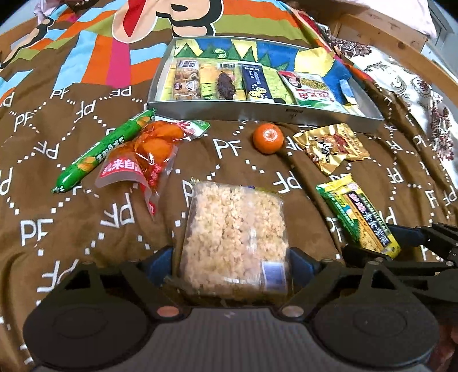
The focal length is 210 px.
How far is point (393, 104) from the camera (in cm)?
28.7
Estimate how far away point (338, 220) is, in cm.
19.3
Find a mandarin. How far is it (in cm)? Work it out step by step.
Location: (268, 138)
Endpoints: (254, 130), (282, 146)
Size in the image = √((282 - 254)² + (146 - 130)²) = 32 px
Physical size ≈ 3.5 cm
Depth = focal length · physical size / size in the image = 210 · 3.5 / 32 = 23.0 cm
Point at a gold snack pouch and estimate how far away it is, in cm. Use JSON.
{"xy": [334, 148], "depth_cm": 23.8}
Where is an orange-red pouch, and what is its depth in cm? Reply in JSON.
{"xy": [143, 154], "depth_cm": 16.5}
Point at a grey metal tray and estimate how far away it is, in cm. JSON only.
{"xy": [258, 110], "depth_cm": 24.7}
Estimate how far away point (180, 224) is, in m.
0.151
